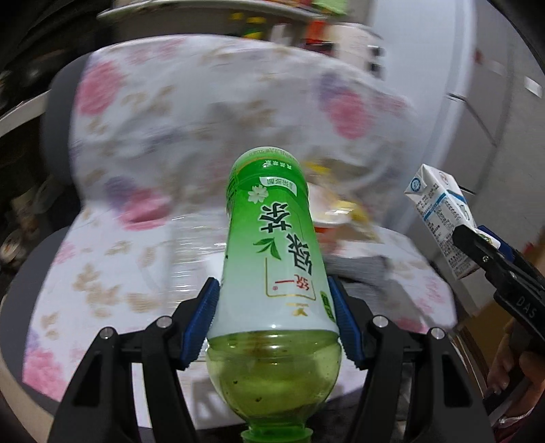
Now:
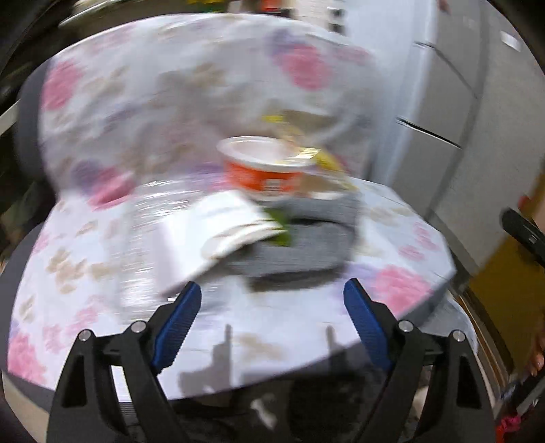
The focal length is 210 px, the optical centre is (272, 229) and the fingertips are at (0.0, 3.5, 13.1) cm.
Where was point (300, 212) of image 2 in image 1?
[340, 272]
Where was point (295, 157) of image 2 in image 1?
[335, 212]
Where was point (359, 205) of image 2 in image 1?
[384, 263]
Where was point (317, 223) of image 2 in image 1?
[354, 283]
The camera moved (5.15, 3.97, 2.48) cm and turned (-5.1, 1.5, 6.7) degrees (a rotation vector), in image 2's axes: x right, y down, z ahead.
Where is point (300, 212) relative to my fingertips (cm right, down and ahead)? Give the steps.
In image 1: (340, 272)
Lens distortion: too large to triangulate
Depth by eye: about 23.8 cm
Right of the camera = (x - centre x) * depth / focal length = (300 - 272) * 23.8 / 210 = 3.2 cm
Down from the camera = (y - centre y) * depth / focal length = (212 - 229) * 23.8 / 210 = -1.9 cm
From the fingertips = (right, down, depth) - fingertips = (3.2, -1.9, 23.8) - (0.0, 3.5, 13.1) = (3.2, -5.4, 10.7) cm
Between the fingers? no
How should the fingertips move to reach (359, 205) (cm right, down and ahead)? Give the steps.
In image 1: (384, 263)
Lens distortion: too large to triangulate
Depth by eye: about 22.7 cm
Right of the camera: about 10.1 cm
Down from the camera: about -2.8 cm
From the fingertips = (right, down, depth) - fingertips = (10.1, -2.8, 22.7) - (0.0, 3.5, 13.1) = (10.1, -6.3, 9.6) cm
Between the fingers? no
